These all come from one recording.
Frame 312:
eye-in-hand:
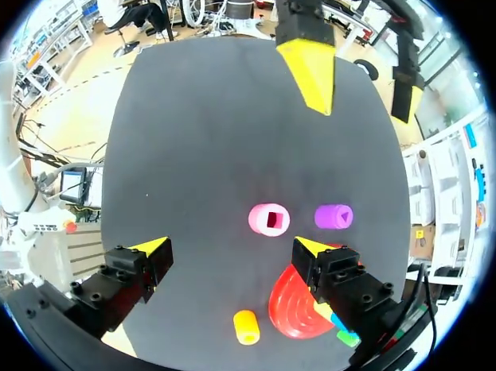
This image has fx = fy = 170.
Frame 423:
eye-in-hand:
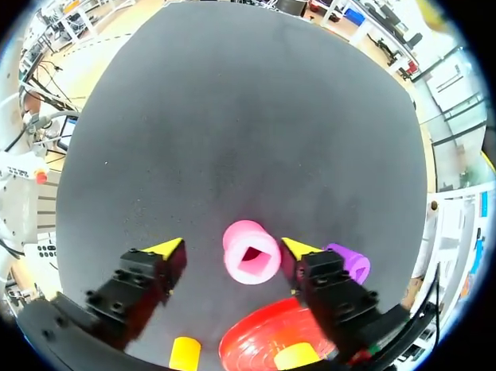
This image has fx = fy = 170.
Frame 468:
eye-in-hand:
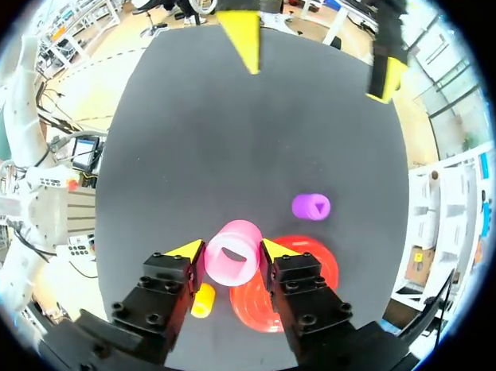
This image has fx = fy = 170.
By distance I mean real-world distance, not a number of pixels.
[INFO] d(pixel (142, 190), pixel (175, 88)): 7.3 in
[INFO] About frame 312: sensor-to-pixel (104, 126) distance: 35.6 in
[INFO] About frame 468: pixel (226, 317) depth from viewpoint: 8.2 in
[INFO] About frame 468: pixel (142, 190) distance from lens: 8.7 in
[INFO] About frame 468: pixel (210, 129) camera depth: 9.4 in
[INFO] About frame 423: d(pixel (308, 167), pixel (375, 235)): 5.5 in
